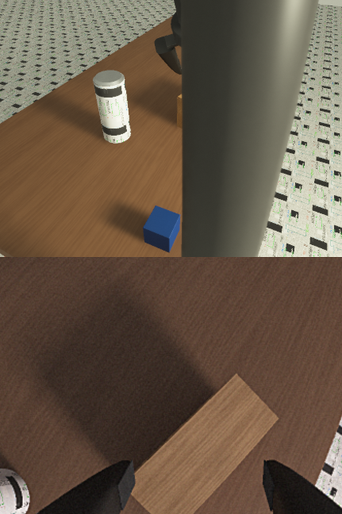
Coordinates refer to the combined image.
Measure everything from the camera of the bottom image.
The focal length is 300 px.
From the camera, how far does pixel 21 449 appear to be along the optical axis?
27.2cm

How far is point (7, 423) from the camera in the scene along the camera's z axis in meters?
0.276

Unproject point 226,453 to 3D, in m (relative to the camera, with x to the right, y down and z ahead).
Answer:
(0.042, 0.053, 0.224)

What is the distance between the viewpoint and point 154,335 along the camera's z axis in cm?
32.1

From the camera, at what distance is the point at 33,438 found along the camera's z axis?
27.6cm

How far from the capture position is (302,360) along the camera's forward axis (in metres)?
0.339

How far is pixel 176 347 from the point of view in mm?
321

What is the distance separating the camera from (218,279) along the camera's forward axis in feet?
1.156

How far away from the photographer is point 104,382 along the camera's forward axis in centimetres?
30.1

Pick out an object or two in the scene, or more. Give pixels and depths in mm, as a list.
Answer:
- block [202,453]: 222 mm
